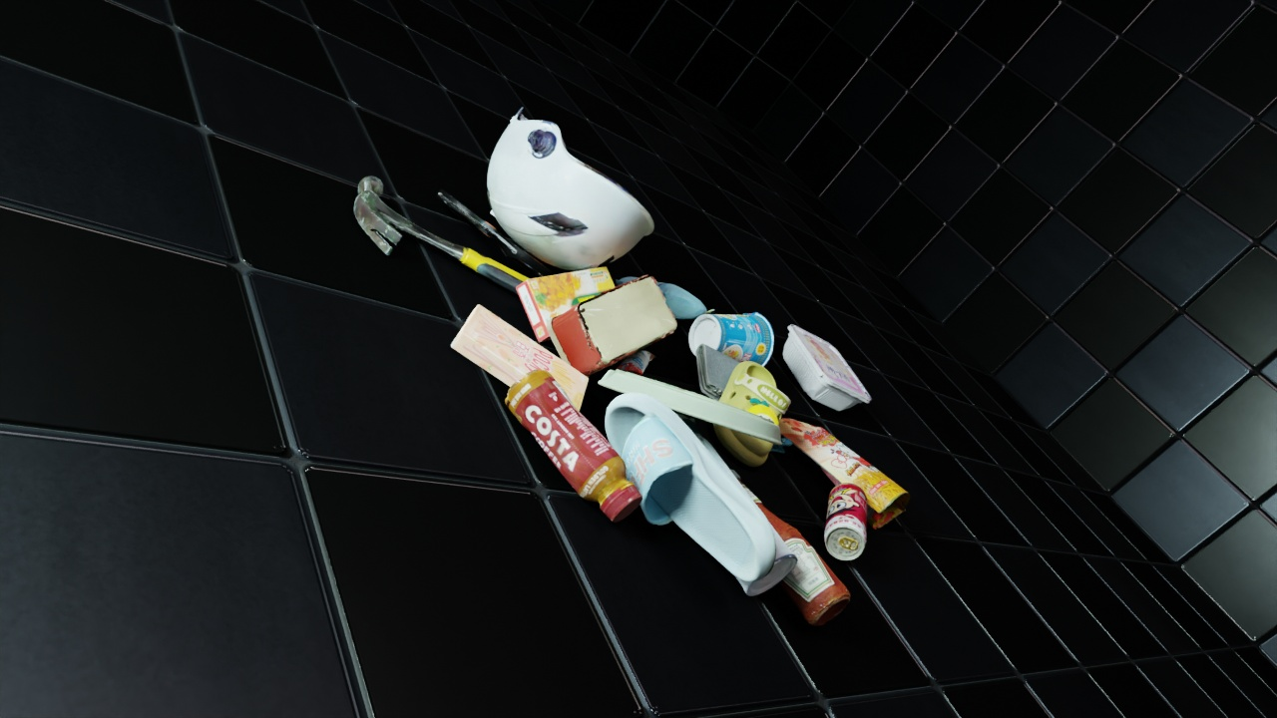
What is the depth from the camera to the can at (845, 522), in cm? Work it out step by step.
Edges: (847, 484), (844, 561)
True size parallel to the image plane ≈ 10.4 cm
Apparent size = √((847 - 844)² + (561 - 484)²) = 77 px
Focal length ≈ 920 px
Depth = focal length × true size / apparent size = 920 × 10.4 / 77 = 124.3 cm
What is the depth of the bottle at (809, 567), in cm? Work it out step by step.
Edges: (740, 479), (831, 620)
True size parallel to the image plane ≈ 19.3 cm
Apparent size = √((831 - 740)² + (620 - 479)²) = 168 px
Depth = focal length × true size / apparent size = 920 × 19.3 / 168 = 105.7 cm
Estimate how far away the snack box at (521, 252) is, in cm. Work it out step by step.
Edges: (560, 213), (519, 262)
True size parallel to the image plane ≈ 9.8 cm
Apparent size = √((560 - 519)² + (262 - 213)²) = 64 px
Depth = focal length × true size / apparent size = 920 × 9.8 / 64 = 140.9 cm
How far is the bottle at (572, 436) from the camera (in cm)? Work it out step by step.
Edges: (520, 379), (630, 514)
True size parallel to the image plane ≈ 17.8 cm
Apparent size = √((630 - 520)² + (514 - 379)²) = 174 px
Depth = focal length × true size / apparent size = 920 × 17.8 / 174 = 94.1 cm
